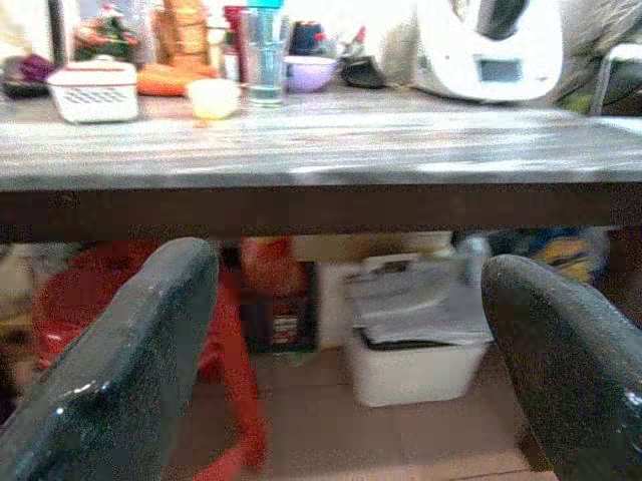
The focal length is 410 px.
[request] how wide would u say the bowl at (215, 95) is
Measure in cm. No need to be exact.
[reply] Approx. 7 cm
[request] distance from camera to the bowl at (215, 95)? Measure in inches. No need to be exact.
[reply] Approx. 22 in
